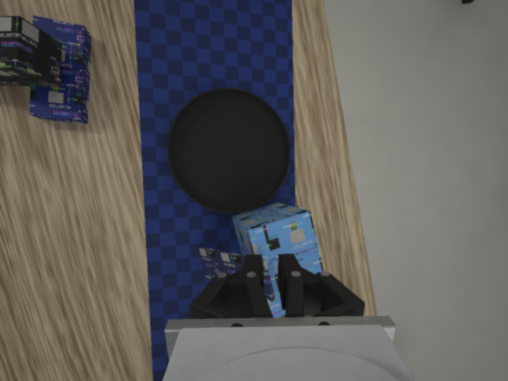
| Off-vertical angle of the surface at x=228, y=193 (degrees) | 90 |
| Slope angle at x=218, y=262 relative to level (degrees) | 62 |
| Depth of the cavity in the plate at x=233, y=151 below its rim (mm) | 20 |
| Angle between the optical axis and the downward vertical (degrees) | 15 |
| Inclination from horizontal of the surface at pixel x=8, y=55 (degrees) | 21 |
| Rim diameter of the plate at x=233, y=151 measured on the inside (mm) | 182 |
